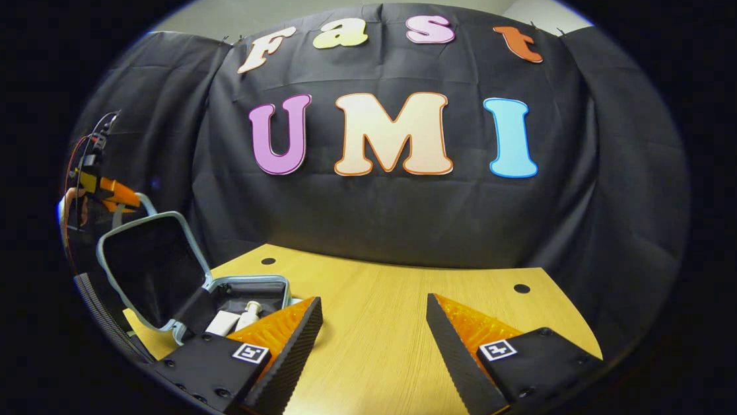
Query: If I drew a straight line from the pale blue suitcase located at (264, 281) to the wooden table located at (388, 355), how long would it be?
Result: Somewhere around 35.8 centimeters.
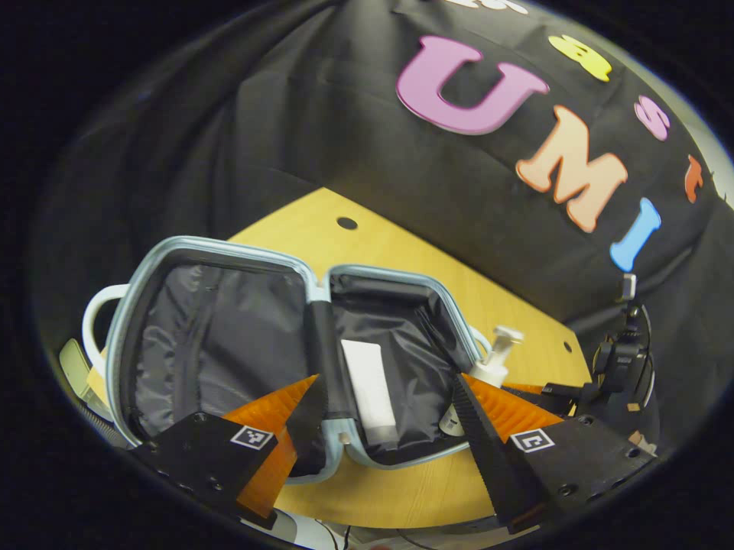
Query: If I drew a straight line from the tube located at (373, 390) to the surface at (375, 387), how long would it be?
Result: Somewhere around 0.6 centimeters.
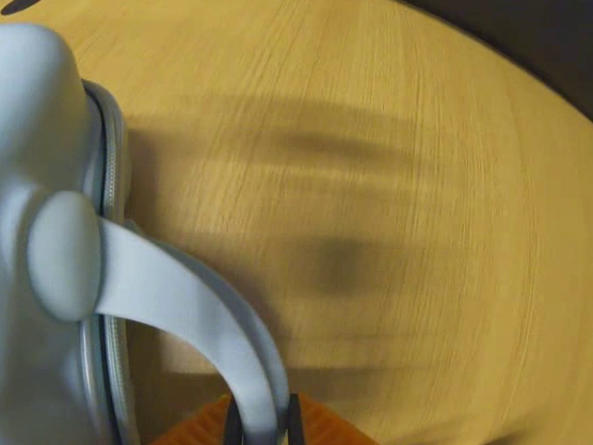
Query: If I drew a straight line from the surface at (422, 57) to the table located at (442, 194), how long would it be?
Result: Somewhere around 15.2 centimeters.
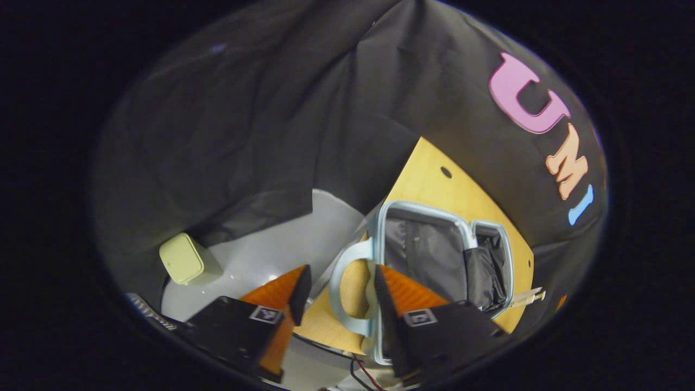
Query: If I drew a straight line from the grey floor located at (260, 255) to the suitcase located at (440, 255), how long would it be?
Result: Somewhere around 79.8 centimeters.
